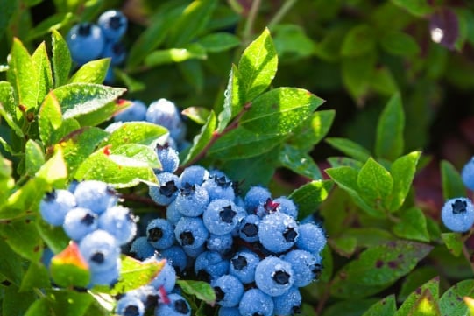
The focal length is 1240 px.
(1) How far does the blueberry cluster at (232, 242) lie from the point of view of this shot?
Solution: Somewhere near 28.7 centimeters.
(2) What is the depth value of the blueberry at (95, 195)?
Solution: About 25.9 centimeters from the camera.
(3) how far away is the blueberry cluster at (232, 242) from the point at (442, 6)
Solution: Somewhere around 12.0 centimeters.
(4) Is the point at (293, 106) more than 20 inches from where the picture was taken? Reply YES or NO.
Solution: NO
